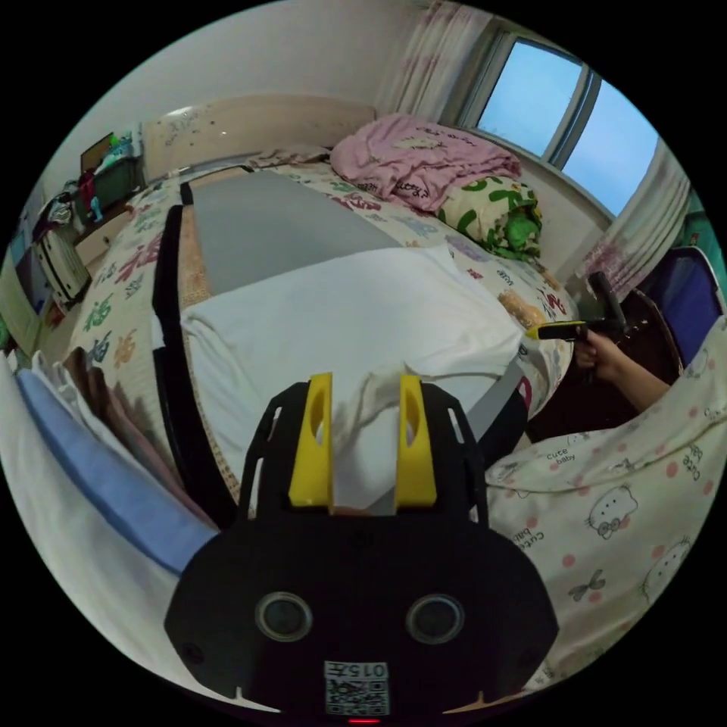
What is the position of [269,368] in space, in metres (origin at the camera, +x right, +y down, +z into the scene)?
(-0.152, -0.004, 0.319)

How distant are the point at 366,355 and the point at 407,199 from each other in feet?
3.388

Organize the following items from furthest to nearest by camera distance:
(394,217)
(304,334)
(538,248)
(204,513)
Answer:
(538,248)
(394,217)
(304,334)
(204,513)

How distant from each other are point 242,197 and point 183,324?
80.7cm

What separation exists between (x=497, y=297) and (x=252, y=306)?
0.727 metres

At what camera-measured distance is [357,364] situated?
1.147ft

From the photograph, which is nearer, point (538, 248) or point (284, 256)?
point (284, 256)

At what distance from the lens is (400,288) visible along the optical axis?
1.527ft

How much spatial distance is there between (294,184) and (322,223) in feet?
1.940

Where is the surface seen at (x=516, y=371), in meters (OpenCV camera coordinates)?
(0.378, 0.002, 0.457)

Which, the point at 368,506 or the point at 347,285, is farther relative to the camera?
the point at 347,285

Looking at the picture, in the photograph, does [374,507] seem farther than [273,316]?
No

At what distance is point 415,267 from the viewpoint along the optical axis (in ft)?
1.700

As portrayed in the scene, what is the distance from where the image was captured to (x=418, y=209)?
918 mm

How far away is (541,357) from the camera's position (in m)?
0.543

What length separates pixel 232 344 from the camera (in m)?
0.323

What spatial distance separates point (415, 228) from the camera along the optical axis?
2.436ft

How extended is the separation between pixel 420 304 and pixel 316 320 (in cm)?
23.3

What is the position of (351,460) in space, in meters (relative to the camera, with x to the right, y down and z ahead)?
(-0.019, 0.125, 0.283)

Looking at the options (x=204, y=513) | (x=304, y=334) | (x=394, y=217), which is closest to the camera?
(x=204, y=513)

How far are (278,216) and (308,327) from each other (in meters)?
0.538

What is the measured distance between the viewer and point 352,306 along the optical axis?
0.413m

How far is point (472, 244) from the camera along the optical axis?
83.6cm
